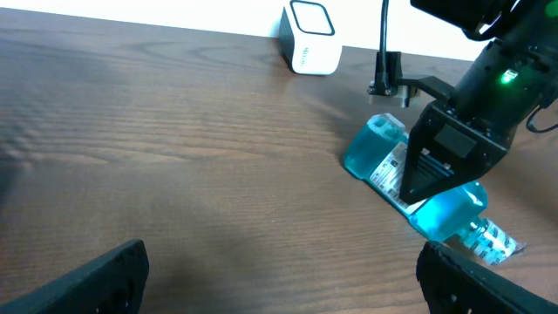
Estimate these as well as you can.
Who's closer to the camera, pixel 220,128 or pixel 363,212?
Pixel 363,212 sits closer.
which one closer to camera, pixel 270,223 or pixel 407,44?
It looks like pixel 270,223 is nearer.
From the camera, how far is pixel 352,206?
I'd estimate 30.0 cm.
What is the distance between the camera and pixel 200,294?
I'd estimate 20.7 cm.
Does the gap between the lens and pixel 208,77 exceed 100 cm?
no
